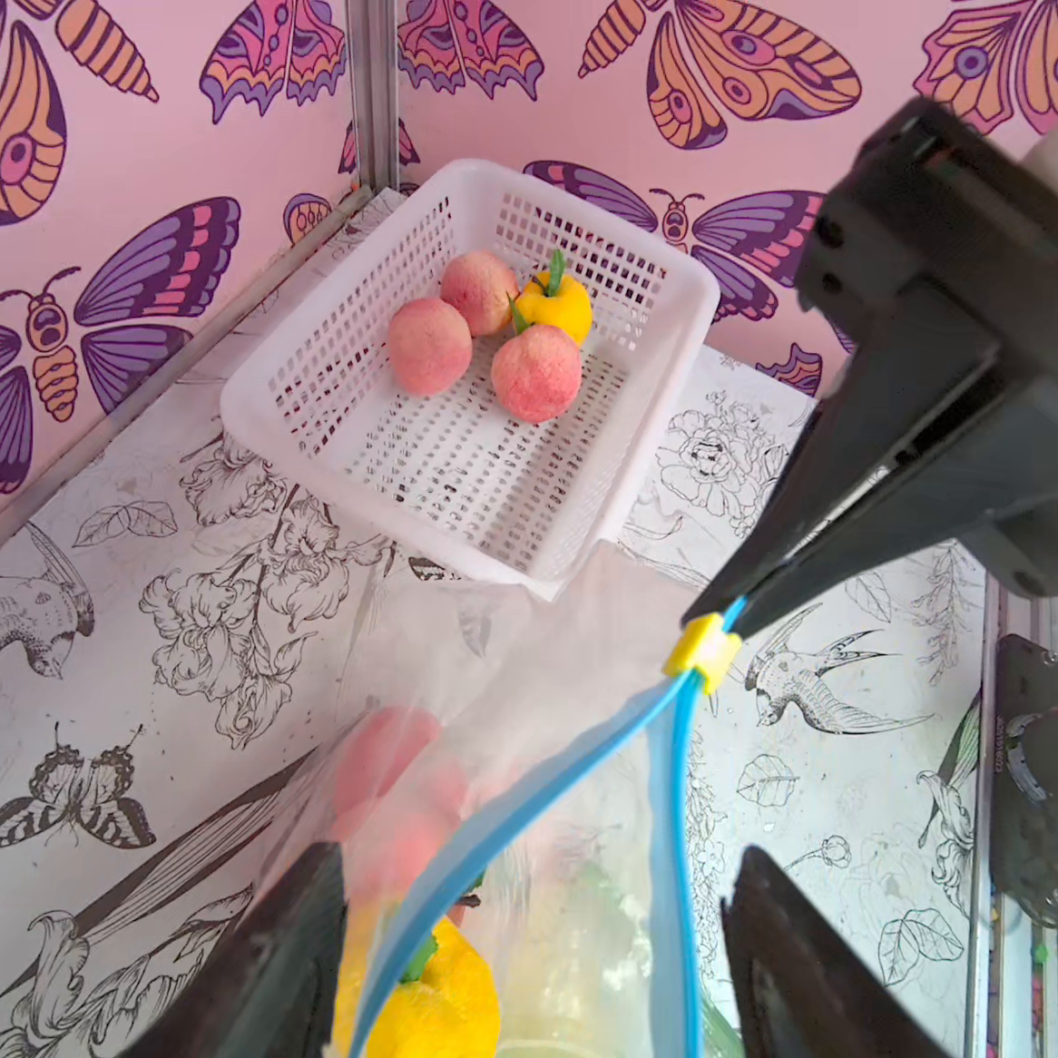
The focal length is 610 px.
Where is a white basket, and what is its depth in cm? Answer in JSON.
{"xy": [338, 311], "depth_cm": 45.4}
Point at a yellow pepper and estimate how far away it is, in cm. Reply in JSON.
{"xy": [438, 1008], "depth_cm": 19.1}
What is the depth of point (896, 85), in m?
0.466
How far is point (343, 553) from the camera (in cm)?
46.3
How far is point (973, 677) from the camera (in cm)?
51.1
